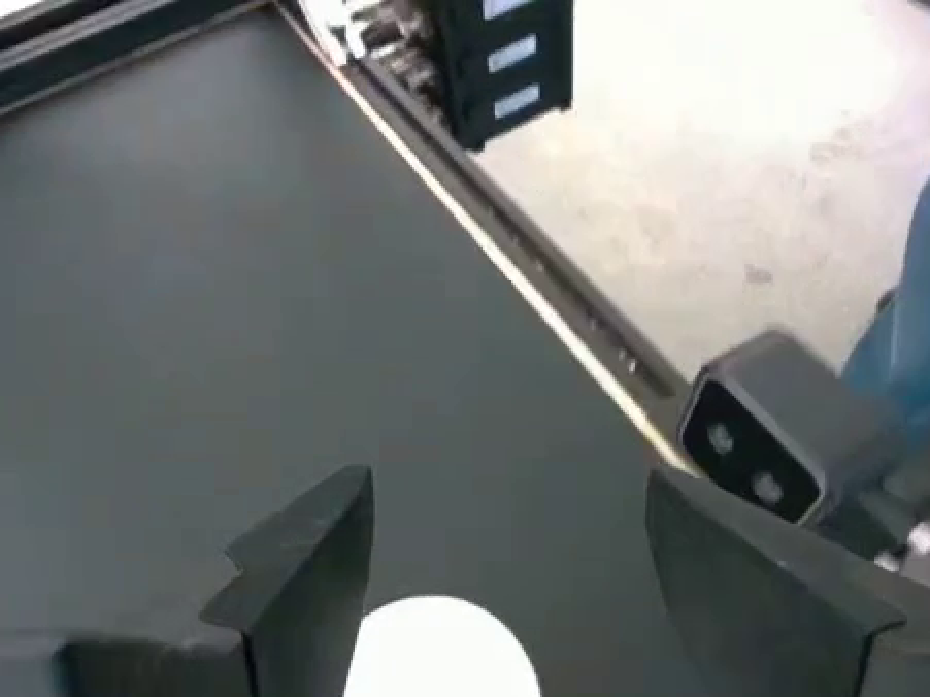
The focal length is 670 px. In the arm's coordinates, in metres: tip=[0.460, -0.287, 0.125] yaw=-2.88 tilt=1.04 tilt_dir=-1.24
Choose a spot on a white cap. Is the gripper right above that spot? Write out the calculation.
White cap: pixel (440, 662)
Going straight down, the gripper lands at: (532, 673)
Gap right in the picture ≈ -0.017 m
Gap up in the picture ≈ -0.015 m
Picture right, in the arm's axes = (cos(yaw), sin(yaw)) = (cos(-2.88), sin(-2.88)) = (-0.966, -0.259)
Picture up, in the arm's axes = (-sin(yaw), cos(yaw)) = (0.259, -0.966)
Move = gap right · picture right + gap up · picture up = -0.017 · (-0.966, -0.259) + (-0.015) · (0.259, -0.966) = (0.013, 0.019) m
Goal = tip + move = (0.460, -0.287) + (0.013, 0.019) = (0.473, -0.268) m
Length of the move = √(0.013² + 0.019²) = 0.023 m
Lined up (within 0.02 m)? 0.023 ≥ 0.02, so no
